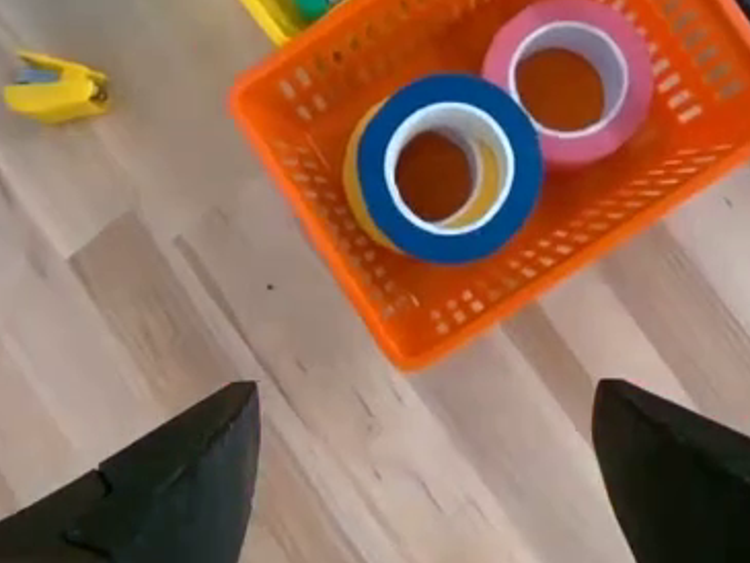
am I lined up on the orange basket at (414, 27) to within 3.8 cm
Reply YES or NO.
NO
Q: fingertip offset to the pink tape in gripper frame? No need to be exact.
right: 6 cm / up: 6 cm / forward: 16 cm
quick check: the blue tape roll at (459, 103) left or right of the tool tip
right
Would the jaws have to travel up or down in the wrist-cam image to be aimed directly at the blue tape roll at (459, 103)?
up
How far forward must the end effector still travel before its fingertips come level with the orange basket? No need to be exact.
17 cm
